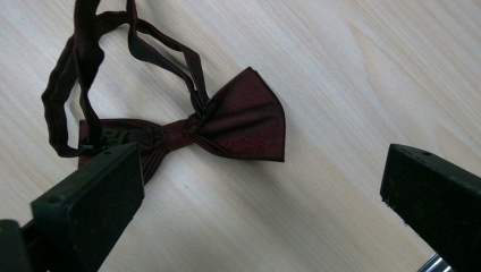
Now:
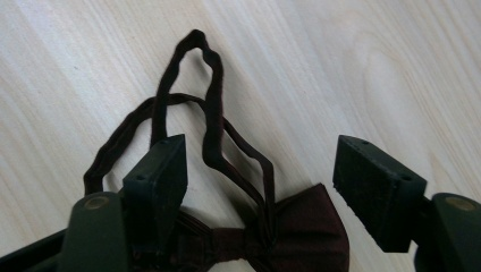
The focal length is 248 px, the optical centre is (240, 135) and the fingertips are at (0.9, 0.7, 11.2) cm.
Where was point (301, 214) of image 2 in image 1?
[236, 96]
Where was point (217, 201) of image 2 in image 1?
[165, 105]
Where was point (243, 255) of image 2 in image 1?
[187, 135]
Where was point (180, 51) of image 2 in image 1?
out of view
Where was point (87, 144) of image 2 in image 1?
[37, 70]
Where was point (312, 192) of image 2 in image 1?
[243, 76]
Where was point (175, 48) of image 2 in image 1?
out of view
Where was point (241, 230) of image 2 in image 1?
[185, 120]
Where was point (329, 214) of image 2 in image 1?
[261, 90]
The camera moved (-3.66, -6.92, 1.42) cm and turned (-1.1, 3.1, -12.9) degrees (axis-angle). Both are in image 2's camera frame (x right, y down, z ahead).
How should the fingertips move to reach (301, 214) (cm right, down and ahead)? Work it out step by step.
Same point in image 1: (236, 96)
Lens distortion: small
Corrected for the turn = (236, 96) rotated by (1.1, -3.1, 12.9) degrees = (232, 90)
Shift in y = 90 - 214 = -124 px
Pixels from centre = 90 - 135 = -45 px
Depth = (focal length × move down - pixels from centre × move ahead) / shift = (248 × (-6.92) - (-45) × 1.42) / (-124) = (-1716.16 - (-63.9)) / (-124) = -1652.26 / (-124) = 13.3 cm
Right of the camera = (x - centre x) × depth / focal length = (301 - 240) × 13.3 / 248 = 3.3 cm
Down from the camera = (y - centre y) × depth / focal length = (214 - 135) × 13.3 / 248 = 4.2 cm
Offset = (right, down, depth) - fingertips = (3.3, 4.2, 13.3) - (0.9, 0.7, 11.2) = (2.4, 3.5, 2.1) cm
Between the fingers? no
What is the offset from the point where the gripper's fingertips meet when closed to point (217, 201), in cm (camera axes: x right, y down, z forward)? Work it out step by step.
Same point in image 1: (165, 105)
Lens distortion: small
Corrected for the turn = (165, 105) rotated by (1.1, -3.1, 12.9) degrees = (159, 82)
Shift in y = 82 - 201 = -119 px
Pixels from centre = 82 - 135 = -53 px
Depth = (focal length × move down - pixels from centre × move ahead) / shift = (248 × (-6.92) - (-53) × 1.42) / (-119) = (-1716.16 - (-75.26)) / (-119) = -1640.9 / (-119) = 13.8 cm
Right of the camera = (x - centre x) × depth / focal length = (217 - 240) × 13.8 / 248 = -1.3 cm
Down from the camera = (y - centre y) × depth / focal length = (201 - 135) × 13.8 / 248 = 3.7 cm
Offset = (right, down, depth) - fingertips = (-1.3, 3.7, 13.8) - (0.9, 0.7, 11.2) = (-2.2, 3.0, 2.6) cm
Between the fingers? no
